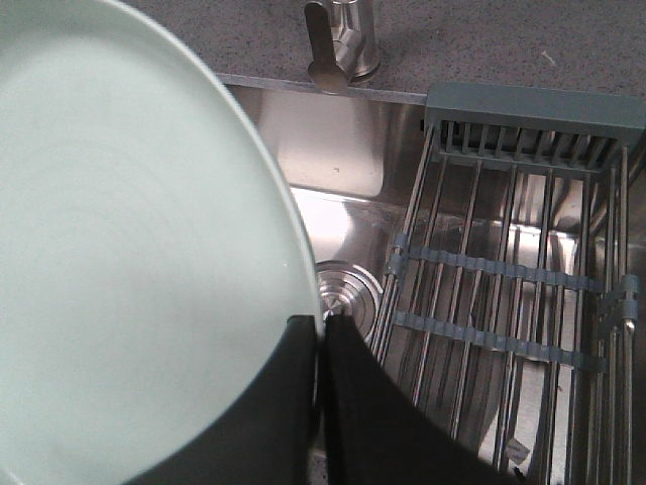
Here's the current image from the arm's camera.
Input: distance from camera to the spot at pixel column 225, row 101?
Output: Roughly 13.9 cm
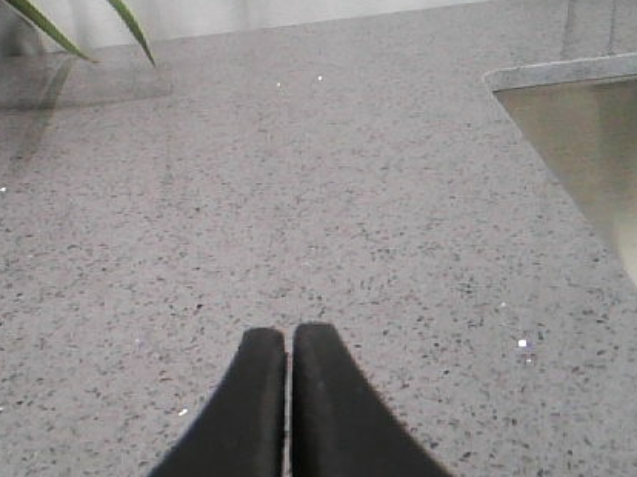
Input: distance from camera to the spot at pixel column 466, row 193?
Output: Roughly 36.2 cm
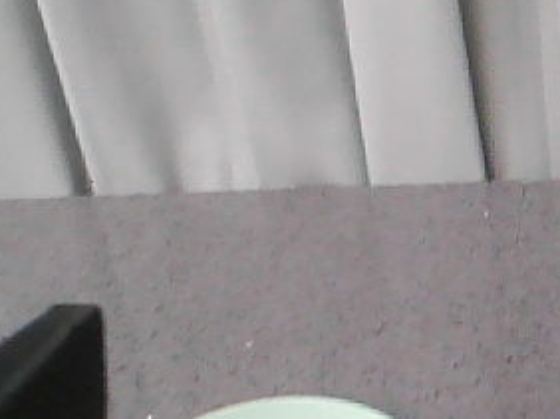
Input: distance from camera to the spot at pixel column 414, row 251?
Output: Roughly 70.6 cm
